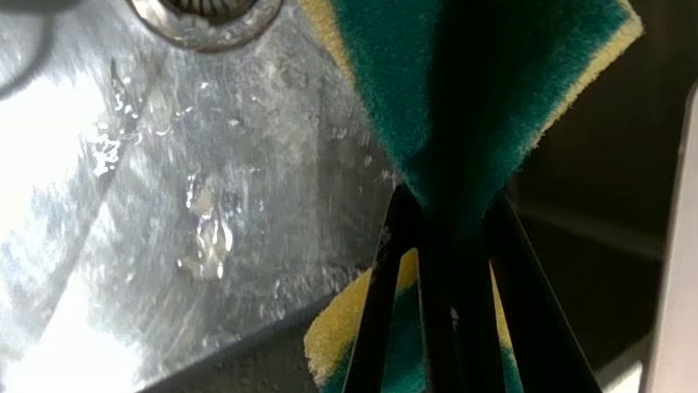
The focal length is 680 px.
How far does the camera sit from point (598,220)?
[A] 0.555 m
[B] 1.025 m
A

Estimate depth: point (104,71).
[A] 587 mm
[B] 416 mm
B

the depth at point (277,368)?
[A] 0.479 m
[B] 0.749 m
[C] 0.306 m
A

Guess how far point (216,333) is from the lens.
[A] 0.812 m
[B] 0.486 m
B

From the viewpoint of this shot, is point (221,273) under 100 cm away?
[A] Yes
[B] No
A

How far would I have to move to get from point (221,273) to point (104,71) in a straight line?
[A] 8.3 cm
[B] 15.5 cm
B

